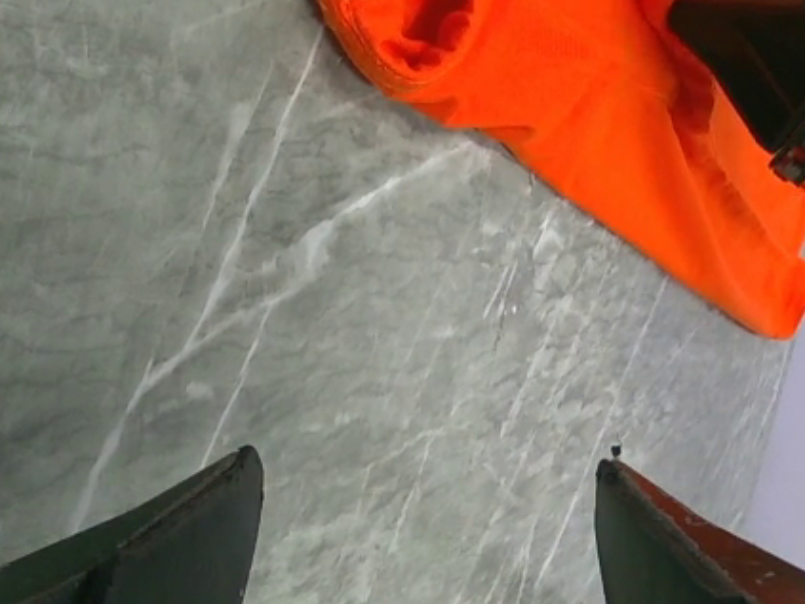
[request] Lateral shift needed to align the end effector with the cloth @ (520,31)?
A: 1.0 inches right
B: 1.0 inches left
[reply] A: 1.0 inches right
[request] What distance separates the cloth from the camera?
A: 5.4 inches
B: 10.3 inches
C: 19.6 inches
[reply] B: 10.3 inches
